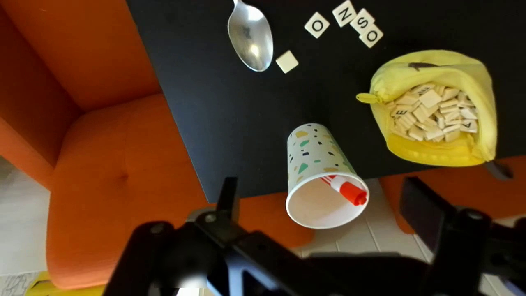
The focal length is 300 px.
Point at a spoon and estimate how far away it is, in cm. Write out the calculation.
Location: (251, 39)
Opposite edges: (230, 40), (270, 29)
Span in the image = sqrt((270 - 230)**2 + (40 - 29)**2) = 41 px
Physical span ~ 4.2 cm
Distance = focal length * physical span / span in the image = 300 * 4.2 / 41 = 30.7 cm
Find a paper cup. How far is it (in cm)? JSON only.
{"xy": [313, 158], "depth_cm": 31.2}
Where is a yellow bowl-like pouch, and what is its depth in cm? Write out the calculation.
Location: (435, 158)
Opposite edges: (426, 50), (426, 164)
Span in the image = 164 - 50 = 114 px
Physical span ~ 13.7 cm
Distance = focal length * physical span / span in the image = 300 * 13.7 / 114 = 36.1 cm
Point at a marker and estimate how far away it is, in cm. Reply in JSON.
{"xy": [349, 190], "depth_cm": 30.9}
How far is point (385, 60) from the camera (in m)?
0.34
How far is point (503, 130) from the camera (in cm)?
41.7
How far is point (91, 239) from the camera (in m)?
0.64
